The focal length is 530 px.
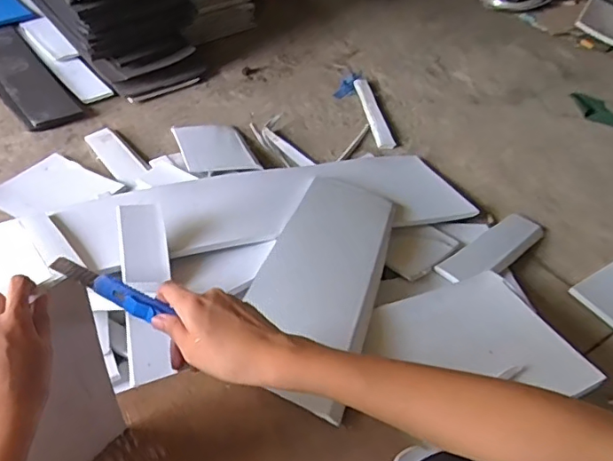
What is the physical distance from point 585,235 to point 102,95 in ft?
3.696

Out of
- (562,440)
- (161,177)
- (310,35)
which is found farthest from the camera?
(310,35)

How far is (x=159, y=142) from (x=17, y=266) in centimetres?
49.2

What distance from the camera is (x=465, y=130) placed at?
129.4 centimetres

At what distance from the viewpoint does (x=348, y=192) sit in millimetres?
1000

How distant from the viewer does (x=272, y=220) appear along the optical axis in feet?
2.944

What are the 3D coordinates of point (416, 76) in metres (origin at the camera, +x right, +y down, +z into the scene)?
(0.280, -0.406, 1.444)

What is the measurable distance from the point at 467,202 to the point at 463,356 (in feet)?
1.341

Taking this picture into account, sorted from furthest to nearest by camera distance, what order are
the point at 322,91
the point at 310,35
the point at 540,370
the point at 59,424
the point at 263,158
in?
1. the point at 310,35
2. the point at 322,91
3. the point at 263,158
4. the point at 540,370
5. the point at 59,424

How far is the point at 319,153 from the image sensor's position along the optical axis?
1.199 metres

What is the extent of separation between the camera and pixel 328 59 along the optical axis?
150.7cm

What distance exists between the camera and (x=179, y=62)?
4.238ft

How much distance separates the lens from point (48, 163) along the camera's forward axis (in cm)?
106.3

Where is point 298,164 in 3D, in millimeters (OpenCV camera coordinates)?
(-22, -145, 1171)

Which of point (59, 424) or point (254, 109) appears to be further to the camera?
point (254, 109)

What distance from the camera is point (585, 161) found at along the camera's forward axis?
133.0cm

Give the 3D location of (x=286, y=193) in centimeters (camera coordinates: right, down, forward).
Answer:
(-4.2, -7.0, 98.3)

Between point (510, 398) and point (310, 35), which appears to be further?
point (310, 35)

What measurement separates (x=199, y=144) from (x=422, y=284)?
0.538 meters

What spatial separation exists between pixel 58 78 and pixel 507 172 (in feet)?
3.646

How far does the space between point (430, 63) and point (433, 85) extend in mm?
122

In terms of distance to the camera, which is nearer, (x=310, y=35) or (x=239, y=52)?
(x=239, y=52)

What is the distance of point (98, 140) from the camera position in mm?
1132
